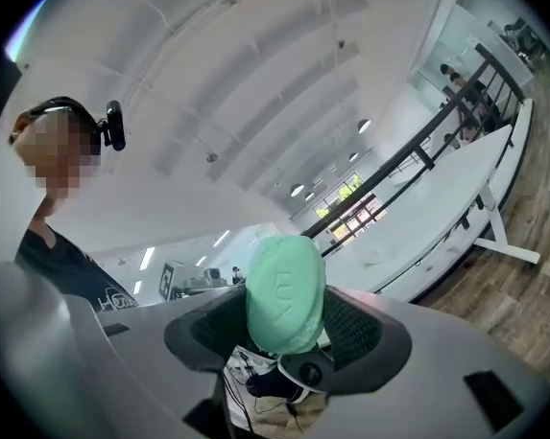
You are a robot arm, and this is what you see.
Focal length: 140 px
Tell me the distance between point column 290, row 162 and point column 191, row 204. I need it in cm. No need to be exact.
Roughly 392 cm.

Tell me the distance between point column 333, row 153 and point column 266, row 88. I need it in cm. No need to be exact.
Roughly 486 cm.

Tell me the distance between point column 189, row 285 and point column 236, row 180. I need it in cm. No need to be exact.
Roughly 485 cm.

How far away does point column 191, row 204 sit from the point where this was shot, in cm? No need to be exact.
Roughly 300 cm.

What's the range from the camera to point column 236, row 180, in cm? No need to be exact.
Roughly 468 cm.

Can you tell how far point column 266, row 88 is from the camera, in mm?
Roughly 2584 mm.

